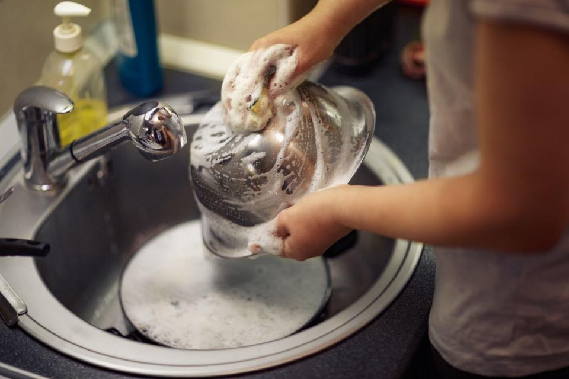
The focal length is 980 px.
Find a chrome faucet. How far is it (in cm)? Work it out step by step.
Pixel: (57, 159)
Edges: (21, 139), (184, 131)
Size in the image = √((184 - 21)² + (139 - 131)²) = 163 px
Physical size ≈ 19.0 cm
Depth = focal length · physical size / size in the image = 980 · 19.0 / 163 = 114.2 cm
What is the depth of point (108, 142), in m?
1.125
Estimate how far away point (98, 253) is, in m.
1.300
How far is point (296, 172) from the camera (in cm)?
105.3
